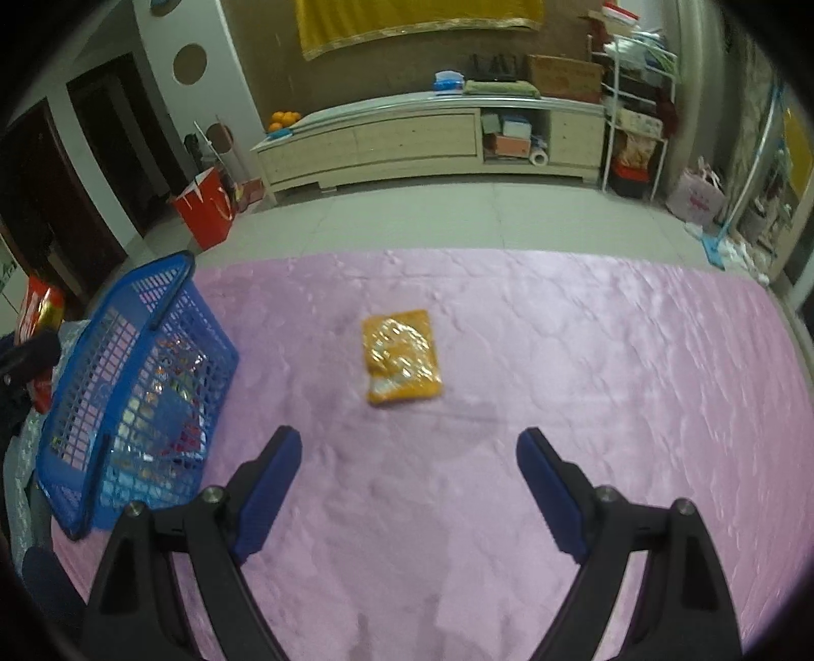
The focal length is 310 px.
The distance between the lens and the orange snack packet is 0.260 meters.
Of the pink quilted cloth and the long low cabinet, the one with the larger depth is the long low cabinet.
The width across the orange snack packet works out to 0.060 meters.
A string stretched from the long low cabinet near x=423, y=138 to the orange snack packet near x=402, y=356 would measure 1.261 meters.
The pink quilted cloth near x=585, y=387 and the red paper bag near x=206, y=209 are 1.685 meters apart.
